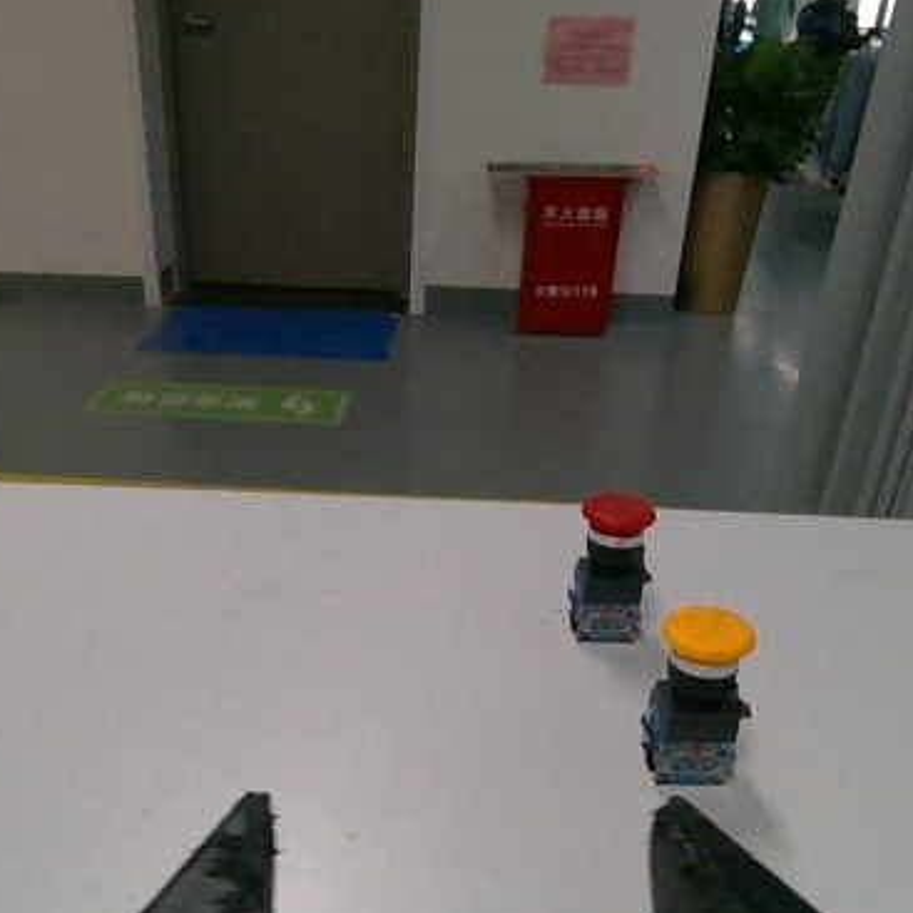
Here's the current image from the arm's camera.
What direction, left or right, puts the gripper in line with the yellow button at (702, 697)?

Right

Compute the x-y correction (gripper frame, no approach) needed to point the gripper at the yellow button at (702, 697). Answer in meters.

Right by 0.132 m and down by 0.171 m

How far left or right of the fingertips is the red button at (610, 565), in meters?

Right by 0.119 m

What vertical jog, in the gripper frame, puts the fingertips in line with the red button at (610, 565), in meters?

Down by 0.171 m

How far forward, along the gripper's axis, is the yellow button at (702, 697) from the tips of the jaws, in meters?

0.260 m

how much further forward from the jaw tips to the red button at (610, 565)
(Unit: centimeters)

37.7 cm

